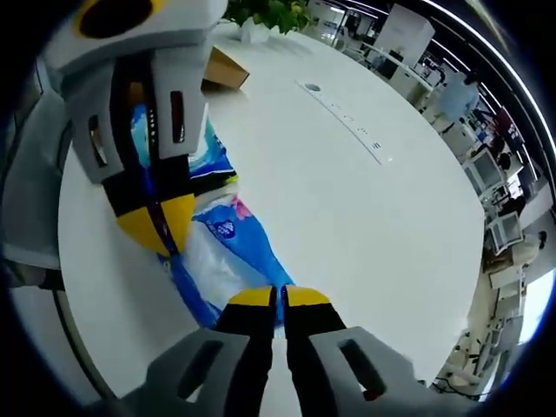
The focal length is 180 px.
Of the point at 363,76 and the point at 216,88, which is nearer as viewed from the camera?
the point at 216,88

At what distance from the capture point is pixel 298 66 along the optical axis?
17.36 inches

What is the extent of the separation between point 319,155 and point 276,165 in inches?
2.86

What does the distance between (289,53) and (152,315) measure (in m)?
0.790

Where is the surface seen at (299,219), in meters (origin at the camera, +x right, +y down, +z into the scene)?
(0.024, 0.017, 0.216)

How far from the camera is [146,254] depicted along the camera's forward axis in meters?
0.159

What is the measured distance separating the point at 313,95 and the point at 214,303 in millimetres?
422

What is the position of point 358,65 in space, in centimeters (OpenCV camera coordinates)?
(39.1, -68.8, 64.3)

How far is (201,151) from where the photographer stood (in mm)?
183

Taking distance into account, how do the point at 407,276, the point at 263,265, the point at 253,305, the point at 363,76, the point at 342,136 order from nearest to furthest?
1. the point at 253,305
2. the point at 263,265
3. the point at 407,276
4. the point at 342,136
5. the point at 363,76

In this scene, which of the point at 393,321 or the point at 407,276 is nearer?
the point at 393,321

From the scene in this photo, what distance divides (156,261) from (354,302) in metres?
0.229

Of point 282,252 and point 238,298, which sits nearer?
point 238,298

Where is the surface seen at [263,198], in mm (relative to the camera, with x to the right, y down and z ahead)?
(-18, -8, 219)

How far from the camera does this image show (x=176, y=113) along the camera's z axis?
73 millimetres

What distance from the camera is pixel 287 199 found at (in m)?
0.225

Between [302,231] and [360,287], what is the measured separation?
0.335 ft

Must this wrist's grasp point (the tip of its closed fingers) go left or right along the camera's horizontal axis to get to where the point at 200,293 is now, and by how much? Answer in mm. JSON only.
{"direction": "left", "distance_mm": 68}

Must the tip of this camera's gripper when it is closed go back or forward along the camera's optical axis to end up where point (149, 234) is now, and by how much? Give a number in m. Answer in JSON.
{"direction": "back", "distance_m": 0.038}

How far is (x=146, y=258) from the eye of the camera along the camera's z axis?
0.516ft

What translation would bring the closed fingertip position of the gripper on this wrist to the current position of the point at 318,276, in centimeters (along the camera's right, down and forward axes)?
(3.3, 2.4, 6.2)

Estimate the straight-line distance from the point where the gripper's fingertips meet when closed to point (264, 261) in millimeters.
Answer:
28

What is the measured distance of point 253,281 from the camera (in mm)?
126

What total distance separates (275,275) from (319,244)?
87 millimetres

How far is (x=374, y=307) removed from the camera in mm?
183

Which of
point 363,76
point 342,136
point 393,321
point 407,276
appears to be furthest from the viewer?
point 363,76

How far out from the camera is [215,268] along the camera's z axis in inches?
4.92
